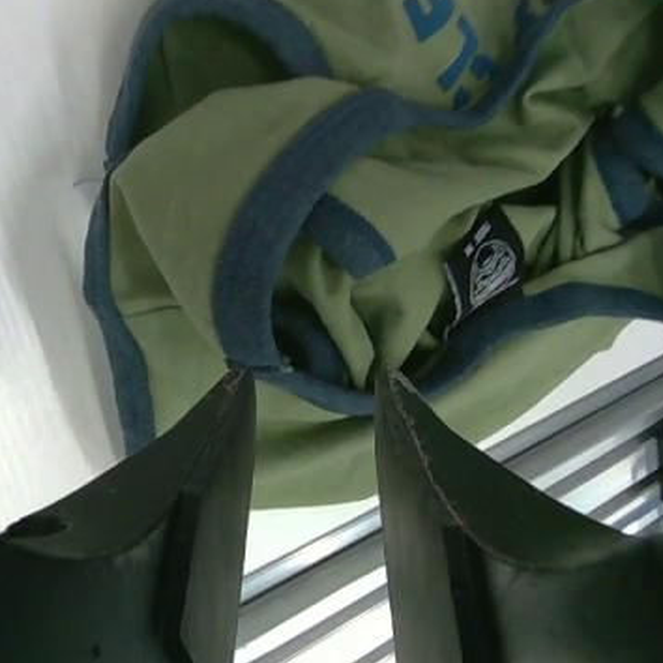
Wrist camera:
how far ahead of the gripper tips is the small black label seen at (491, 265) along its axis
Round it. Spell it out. Nine centimetres.
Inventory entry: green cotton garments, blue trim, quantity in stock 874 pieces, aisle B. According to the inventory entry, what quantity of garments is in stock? 874 pieces
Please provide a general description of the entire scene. A crumpled green garment with dark blue trim lies on a white surface, with a black tag and some blue printing visible on it. Two dark gripper fingers extend from the bottom of the view towards the cloth. A ridged metallic or grey track runs diagonally across the lower right.
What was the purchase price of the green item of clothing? The photo cannot show this.
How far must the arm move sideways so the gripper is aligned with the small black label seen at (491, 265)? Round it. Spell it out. Right: six centimetres.
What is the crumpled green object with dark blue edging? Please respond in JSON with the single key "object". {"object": "garment"}
